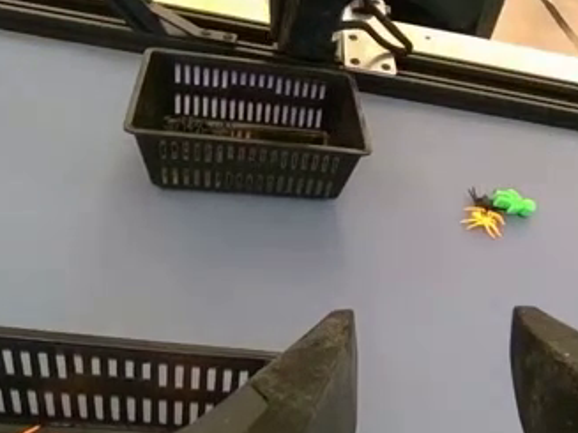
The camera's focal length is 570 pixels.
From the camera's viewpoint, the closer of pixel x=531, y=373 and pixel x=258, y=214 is pixel x=531, y=373.
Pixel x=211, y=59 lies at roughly 0.447 m from the camera.
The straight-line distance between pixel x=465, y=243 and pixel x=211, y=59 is 0.233 m.
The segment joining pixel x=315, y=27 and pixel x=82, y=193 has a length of 0.243 m.
